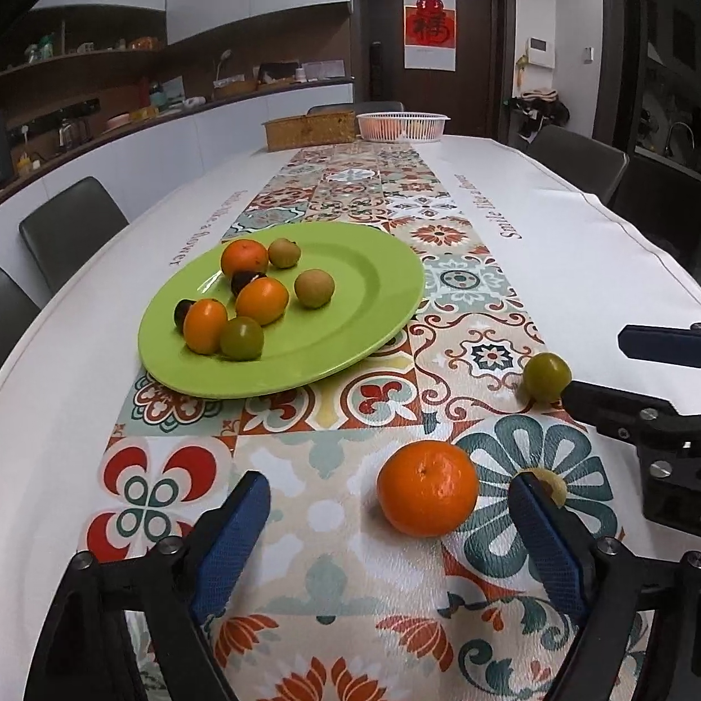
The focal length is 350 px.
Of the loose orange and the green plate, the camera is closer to the loose orange.
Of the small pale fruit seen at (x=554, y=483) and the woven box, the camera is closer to the small pale fruit.
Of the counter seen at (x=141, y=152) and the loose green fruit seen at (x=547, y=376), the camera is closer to the loose green fruit.
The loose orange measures 39 millimetres across.
